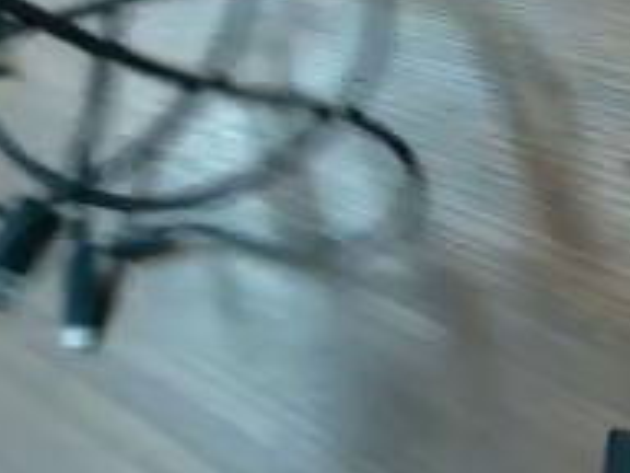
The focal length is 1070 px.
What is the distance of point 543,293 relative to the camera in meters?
0.275

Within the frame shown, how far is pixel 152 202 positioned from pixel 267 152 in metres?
0.046

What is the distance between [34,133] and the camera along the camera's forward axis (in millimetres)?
387

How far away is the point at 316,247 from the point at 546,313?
7.0cm

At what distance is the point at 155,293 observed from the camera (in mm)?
338

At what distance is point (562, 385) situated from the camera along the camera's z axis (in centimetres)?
26.7

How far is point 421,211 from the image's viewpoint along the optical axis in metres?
0.298

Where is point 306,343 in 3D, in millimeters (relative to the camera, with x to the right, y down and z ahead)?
(-3, 29, 306)

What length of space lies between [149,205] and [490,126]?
117mm

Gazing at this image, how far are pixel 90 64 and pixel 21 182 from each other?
50mm

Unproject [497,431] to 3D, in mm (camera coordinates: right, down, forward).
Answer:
(44, 47, 273)

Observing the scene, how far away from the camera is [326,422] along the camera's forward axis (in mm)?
297

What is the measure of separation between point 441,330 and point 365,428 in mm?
33

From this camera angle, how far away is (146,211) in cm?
34.8

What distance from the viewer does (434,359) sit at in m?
0.285

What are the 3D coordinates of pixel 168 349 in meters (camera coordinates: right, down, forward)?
(-0.045, 0.034, 0.330)

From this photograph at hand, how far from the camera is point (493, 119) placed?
0.293m
